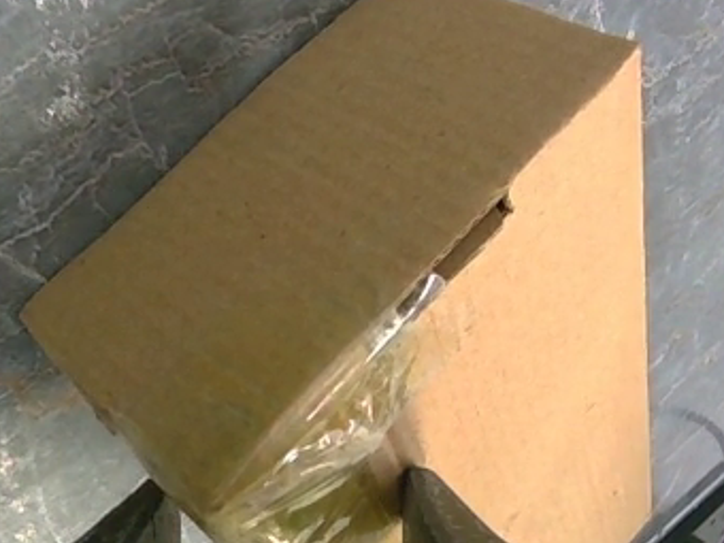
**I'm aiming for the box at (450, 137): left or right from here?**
Right, no doubt.

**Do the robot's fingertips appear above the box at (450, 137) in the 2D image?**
No.

